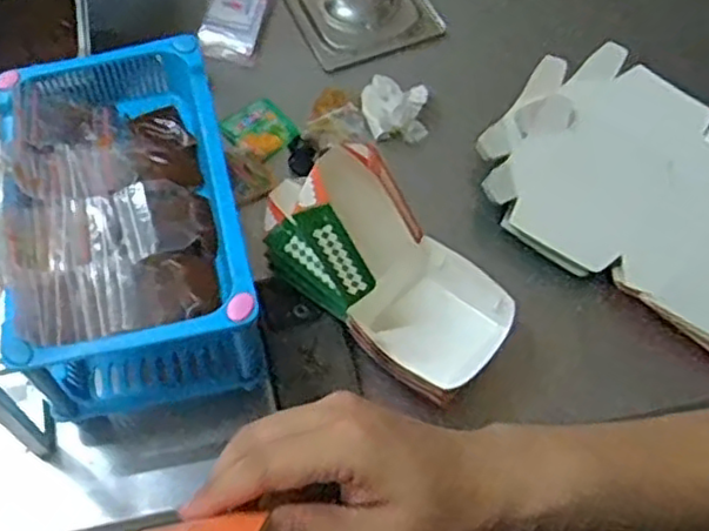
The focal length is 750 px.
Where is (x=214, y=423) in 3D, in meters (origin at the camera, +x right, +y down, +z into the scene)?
(-0.138, 0.152, 0.730)

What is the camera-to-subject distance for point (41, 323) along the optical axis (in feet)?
1.817

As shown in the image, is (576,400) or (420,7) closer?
(576,400)

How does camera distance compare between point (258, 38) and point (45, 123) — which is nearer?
point (45, 123)

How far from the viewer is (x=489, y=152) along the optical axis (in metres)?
0.837

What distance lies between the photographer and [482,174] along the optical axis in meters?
0.845

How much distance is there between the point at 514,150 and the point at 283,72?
291 mm

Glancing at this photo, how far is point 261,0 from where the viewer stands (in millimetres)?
933

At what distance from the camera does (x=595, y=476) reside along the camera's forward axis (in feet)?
1.357

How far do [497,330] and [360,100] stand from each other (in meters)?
0.308

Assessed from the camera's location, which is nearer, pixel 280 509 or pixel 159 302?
pixel 280 509

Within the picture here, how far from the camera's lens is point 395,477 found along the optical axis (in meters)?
0.362

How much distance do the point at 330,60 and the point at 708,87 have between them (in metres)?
0.459

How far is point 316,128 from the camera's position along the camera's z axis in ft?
2.864

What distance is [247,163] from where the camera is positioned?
32.95 inches

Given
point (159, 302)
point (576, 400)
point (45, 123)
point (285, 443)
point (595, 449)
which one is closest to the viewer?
point (285, 443)

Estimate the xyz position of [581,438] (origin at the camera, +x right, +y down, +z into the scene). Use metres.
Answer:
(0.112, 0.088, 0.434)

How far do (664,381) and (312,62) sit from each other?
0.511 meters

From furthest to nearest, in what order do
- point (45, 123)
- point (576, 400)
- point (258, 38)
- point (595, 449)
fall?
point (258, 38) > point (576, 400) > point (45, 123) > point (595, 449)

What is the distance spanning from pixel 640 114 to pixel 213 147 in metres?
0.470

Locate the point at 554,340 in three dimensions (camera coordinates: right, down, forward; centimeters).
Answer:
(18.7, 7.0, 80.7)

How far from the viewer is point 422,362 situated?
748mm

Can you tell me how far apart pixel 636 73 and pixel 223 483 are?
695 millimetres
